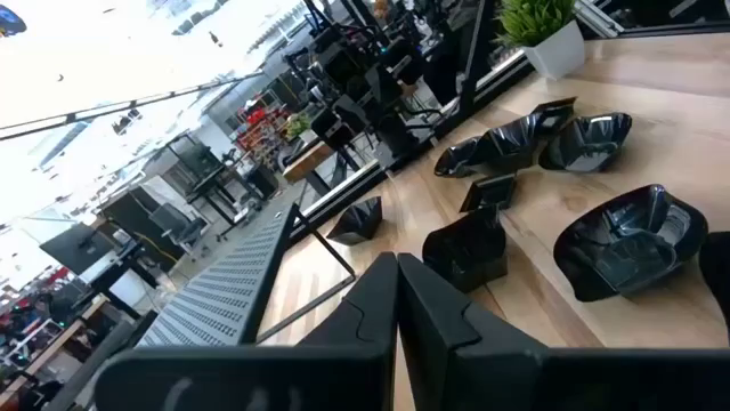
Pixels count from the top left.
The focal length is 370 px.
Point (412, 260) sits 4.0 in from the camera.
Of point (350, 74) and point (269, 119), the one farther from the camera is point (269, 119).
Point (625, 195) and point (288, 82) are 170.8 in apart.
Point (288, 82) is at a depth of 166.4 in.
